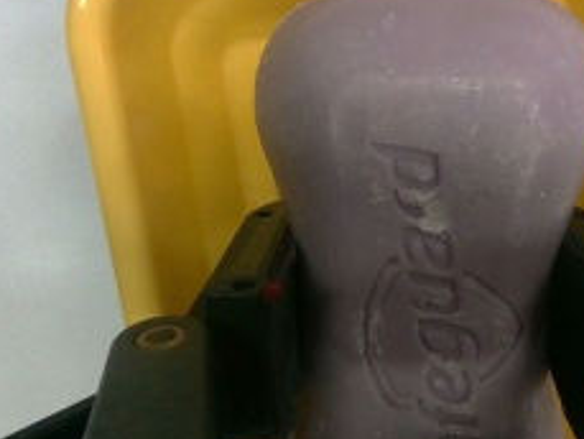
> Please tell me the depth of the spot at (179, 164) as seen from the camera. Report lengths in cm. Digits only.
10.0
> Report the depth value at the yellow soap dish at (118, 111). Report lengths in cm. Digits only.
8.5
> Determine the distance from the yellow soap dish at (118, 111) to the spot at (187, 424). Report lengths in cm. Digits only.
4.8
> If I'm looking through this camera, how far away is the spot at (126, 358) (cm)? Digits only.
6.8
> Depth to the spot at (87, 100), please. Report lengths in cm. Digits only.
8.4
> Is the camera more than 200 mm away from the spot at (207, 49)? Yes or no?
no
